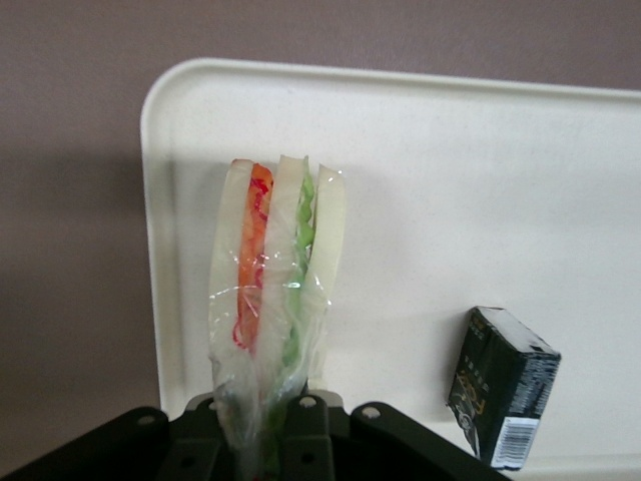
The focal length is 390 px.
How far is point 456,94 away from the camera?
212 millimetres

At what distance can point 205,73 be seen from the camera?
0.197 meters

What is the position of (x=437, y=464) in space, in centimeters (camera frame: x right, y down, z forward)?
(2.6, 5.0, 8.9)

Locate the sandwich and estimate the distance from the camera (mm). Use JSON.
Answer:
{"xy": [273, 287], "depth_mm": 139}

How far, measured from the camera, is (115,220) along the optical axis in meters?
0.214

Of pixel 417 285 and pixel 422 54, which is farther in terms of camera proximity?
pixel 417 285

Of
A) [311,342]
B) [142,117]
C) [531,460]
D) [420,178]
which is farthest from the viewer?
[531,460]

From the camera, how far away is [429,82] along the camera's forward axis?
209 millimetres

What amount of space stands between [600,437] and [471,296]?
0.162 m

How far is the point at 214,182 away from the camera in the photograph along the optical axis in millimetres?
211

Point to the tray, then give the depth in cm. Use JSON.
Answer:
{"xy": [451, 170], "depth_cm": 22.3}

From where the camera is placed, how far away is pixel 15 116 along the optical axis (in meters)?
0.196

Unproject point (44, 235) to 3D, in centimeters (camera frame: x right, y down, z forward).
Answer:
(-15.3, -0.5, 21.2)

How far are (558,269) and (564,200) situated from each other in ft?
0.144

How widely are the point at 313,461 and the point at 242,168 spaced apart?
0.390ft

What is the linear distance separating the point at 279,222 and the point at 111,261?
0.410 feet

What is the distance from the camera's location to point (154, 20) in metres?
0.190

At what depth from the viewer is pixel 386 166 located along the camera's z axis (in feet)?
0.717

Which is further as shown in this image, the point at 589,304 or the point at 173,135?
the point at 589,304
